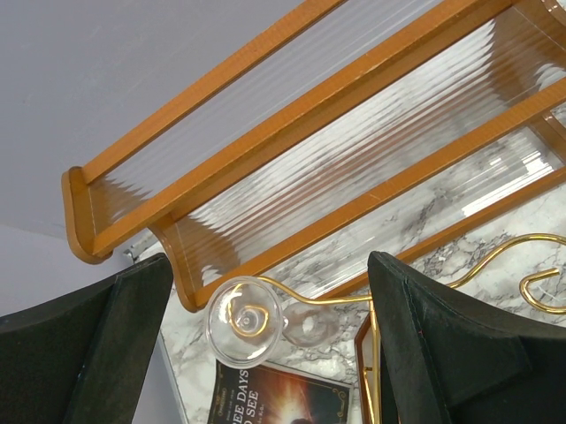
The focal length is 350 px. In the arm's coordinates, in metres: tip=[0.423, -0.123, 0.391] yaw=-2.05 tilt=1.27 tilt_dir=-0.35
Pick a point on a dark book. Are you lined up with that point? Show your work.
Dark book: pixel (260, 395)
Going straight down, the gripper lands at: (340, 297)
Offset right in the picture ≈ -0.188 m
Offset up in the picture ≈ -0.096 m
Picture right, in the arm's axes = (cos(yaw), sin(yaw)) = (cos(-2.05), sin(-2.05)) = (-0.461, -0.887)
Picture up, in the arm's axes = (-sin(yaw), cos(yaw)) = (0.887, -0.461)
Move = offset right × picture right + offset up × picture up = -0.188 × (-0.461, -0.887) + (-0.096) × (0.887, -0.461) = (0.002, 0.211) m
Goal = tip + move = (0.423, -0.123) + (0.002, 0.211) = (0.425, 0.088) m
Length of the move = √(0.002² + 0.211²) = 0.211 m
Lined up (within 0.02 m)? 0.211 ≥ 0.02, so no
